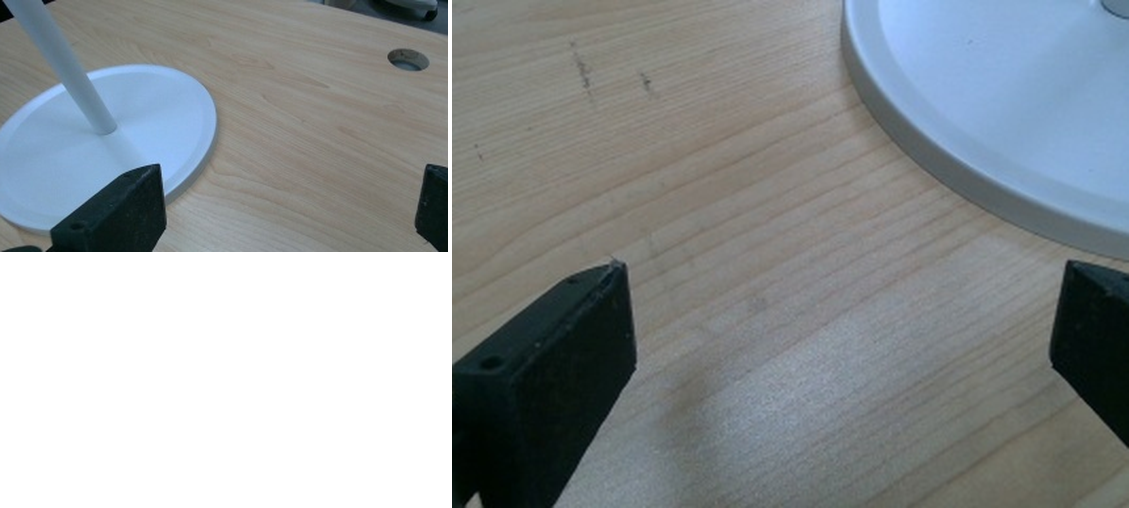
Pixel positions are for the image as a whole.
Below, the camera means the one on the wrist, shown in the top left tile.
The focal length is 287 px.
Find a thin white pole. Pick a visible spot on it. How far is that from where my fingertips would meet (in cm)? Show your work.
Where the fingertips would meet: pixel (288, 173), depth ≈ 11.2 cm
Thin white pole: pixel (61, 65), depth ≈ 20.9 cm
Ahead = object depth - fingertip depth = 20.9 - 11.2 = 9.7 cm
Right of the fingertips ≈ -16.0 cm
Down from the fingertips ≈ -7.5 cm
Total distance = sqrt(ahead^2 + right^2 + down^2) = sqrt(9.7^2 + (-16.0)^2 + (-7.5)^2) = 20.2 cm
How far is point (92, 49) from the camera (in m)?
0.380
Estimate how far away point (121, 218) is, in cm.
7.0
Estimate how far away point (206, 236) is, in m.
0.215
